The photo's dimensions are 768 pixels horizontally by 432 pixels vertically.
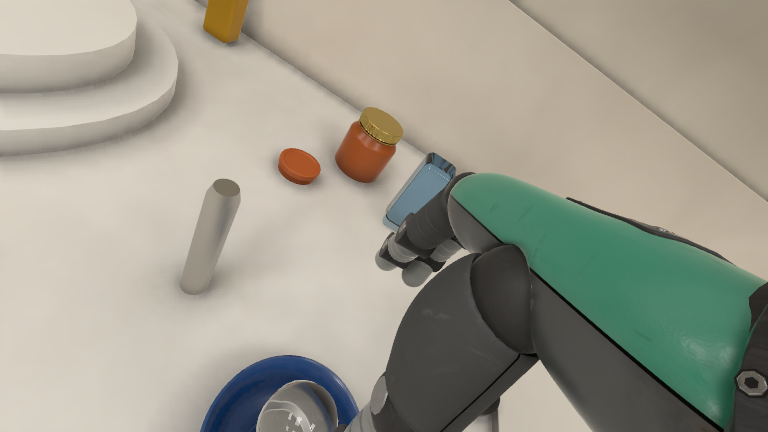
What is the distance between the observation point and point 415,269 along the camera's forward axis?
0.251 metres

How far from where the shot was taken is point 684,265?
68 mm

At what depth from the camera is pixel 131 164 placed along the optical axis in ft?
1.216

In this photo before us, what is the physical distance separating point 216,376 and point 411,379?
243mm

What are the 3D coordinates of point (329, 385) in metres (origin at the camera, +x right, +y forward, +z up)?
(-0.045, 0.282, -0.139)

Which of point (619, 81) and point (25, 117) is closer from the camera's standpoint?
point (25, 117)

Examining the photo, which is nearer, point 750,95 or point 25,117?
point 25,117

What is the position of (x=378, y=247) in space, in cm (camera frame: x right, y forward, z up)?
(-0.8, 48.8, -4.5)

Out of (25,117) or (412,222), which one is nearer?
(412,222)

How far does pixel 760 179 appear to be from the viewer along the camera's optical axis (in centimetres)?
67.2

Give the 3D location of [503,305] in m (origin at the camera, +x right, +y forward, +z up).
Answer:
(0.031, 0.088, -0.023)

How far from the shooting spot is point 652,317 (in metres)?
0.061

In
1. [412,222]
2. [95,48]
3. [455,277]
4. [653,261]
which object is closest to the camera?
[653,261]

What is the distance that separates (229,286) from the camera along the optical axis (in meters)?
0.336

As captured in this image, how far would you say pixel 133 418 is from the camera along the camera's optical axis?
0.238m

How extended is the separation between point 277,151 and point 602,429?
0.510m

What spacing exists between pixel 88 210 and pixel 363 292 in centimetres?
28.5

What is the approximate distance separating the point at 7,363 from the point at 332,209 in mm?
335

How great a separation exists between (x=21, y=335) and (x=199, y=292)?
113 millimetres

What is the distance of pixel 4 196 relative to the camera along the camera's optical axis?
0.288 meters

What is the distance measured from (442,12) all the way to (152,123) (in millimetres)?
506

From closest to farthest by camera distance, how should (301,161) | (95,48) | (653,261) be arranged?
(653,261), (95,48), (301,161)

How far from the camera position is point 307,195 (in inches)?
19.03
